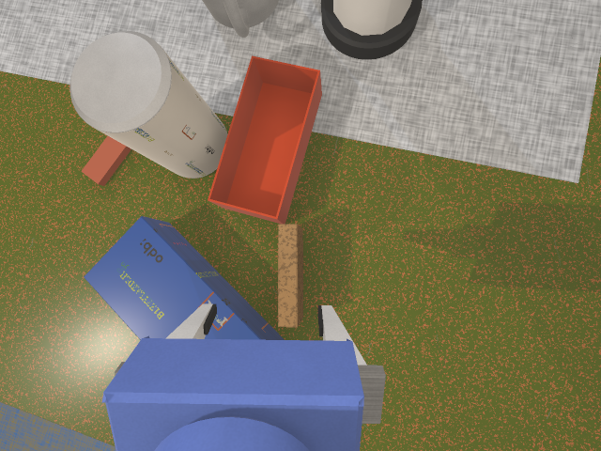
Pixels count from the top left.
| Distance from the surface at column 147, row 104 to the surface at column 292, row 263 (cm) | 14 |
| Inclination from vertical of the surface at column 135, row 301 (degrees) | 90 |
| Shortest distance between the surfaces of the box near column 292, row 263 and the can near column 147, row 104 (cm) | 9 |
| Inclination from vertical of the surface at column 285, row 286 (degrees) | 90 |
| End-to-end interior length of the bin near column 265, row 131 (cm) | 12 |
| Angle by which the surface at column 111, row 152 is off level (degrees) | 0 |
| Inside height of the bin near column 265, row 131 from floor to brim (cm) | 4 |
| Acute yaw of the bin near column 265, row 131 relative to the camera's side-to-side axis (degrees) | 74 |
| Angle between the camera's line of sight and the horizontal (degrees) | 82 |
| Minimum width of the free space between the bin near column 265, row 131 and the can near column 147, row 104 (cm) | 1 |
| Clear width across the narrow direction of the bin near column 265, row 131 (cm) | 6 |
